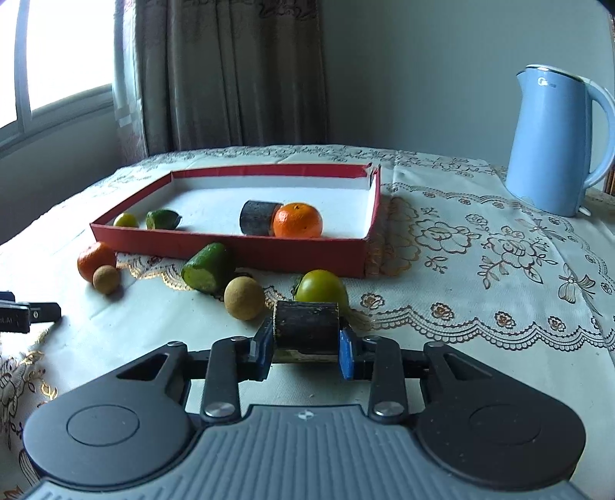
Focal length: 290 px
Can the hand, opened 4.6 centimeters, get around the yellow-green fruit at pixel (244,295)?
Yes.

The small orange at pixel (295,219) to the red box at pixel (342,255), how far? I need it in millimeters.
roughly 57 millimeters

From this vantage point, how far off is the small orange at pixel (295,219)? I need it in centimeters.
Looks like 24.3 centimeters.

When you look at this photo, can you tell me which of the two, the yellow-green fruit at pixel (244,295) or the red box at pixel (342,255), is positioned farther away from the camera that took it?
The red box is the more distant one.

